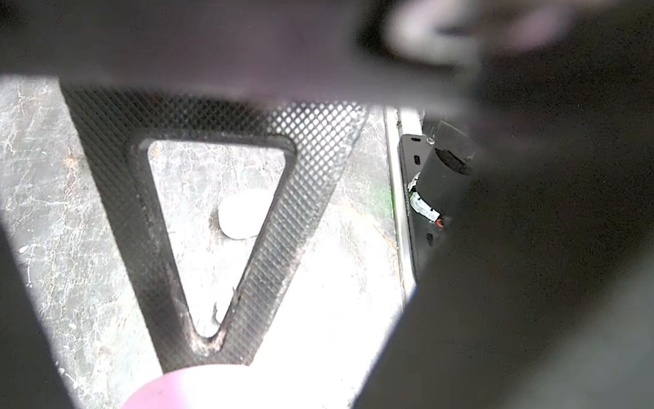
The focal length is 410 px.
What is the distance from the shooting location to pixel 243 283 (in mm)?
95

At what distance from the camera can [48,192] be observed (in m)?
0.387

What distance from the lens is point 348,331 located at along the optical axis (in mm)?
361

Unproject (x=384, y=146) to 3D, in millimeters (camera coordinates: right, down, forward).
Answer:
(62, -65, 538)

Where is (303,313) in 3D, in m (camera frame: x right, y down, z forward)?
(-0.024, 0.091, 0.363)

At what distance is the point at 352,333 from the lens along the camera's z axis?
1.183ft

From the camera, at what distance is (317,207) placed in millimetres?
96

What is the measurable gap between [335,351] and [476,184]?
332 millimetres

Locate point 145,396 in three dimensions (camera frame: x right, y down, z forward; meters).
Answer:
(-0.036, 0.035, 0.072)

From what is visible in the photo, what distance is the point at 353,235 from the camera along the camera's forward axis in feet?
1.424

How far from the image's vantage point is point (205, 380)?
3.02 inches

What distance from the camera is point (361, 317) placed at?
372mm

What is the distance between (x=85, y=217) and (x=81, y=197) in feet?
0.097

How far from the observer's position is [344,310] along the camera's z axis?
37.3 cm
